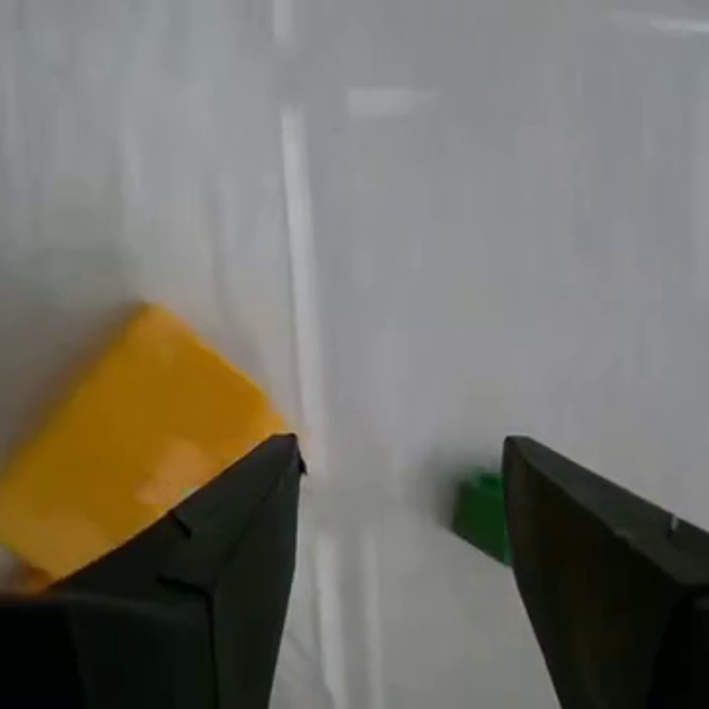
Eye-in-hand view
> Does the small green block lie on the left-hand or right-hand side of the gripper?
Right
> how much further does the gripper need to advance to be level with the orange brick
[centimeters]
4.2 centimeters
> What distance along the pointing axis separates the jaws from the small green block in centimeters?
8.9 centimeters
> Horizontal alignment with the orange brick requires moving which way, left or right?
Left
